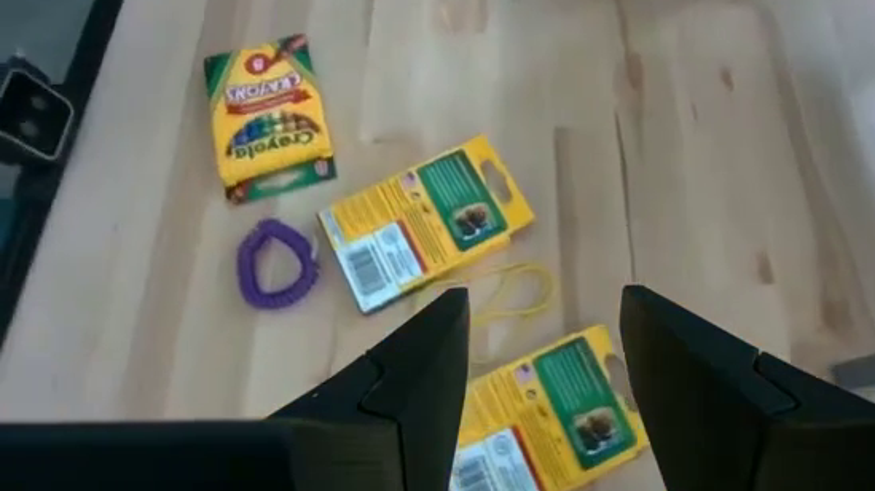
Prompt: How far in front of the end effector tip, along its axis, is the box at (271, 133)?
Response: 0.238 m

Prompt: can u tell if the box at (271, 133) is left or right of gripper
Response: left

